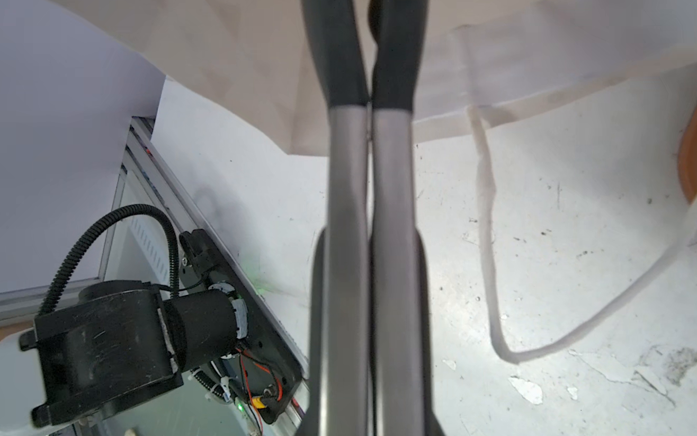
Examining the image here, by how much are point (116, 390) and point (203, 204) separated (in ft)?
0.65

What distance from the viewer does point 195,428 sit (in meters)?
0.44

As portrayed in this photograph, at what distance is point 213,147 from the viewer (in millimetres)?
384

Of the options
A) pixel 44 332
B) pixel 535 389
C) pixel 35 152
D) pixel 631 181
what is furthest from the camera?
pixel 35 152

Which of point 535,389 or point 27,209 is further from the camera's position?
point 27,209

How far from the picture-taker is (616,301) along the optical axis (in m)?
0.17

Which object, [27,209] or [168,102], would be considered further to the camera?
[27,209]

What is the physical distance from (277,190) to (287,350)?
13.5 cm

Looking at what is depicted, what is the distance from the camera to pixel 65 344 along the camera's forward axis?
0.25 meters

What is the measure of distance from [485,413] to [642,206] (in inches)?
5.43

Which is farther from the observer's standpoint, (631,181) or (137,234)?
(137,234)

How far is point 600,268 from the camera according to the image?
172mm

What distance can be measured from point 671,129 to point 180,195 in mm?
445

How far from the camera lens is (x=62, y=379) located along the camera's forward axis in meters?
0.24

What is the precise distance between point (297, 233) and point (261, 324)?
0.09 metres

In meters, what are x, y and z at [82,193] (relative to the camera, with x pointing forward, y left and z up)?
(0.532, 0.380, 0.033)

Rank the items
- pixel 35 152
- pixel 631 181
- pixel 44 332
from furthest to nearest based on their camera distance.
pixel 35 152
pixel 44 332
pixel 631 181

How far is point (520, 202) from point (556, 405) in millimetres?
104

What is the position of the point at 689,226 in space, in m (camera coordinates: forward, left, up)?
(0.148, -0.149, -0.004)

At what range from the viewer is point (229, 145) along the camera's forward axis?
36.6 cm

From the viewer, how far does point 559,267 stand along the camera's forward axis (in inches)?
7.23

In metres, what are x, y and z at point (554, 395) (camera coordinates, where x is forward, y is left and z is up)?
(0.188, -0.112, -0.090)

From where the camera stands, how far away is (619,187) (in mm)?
165
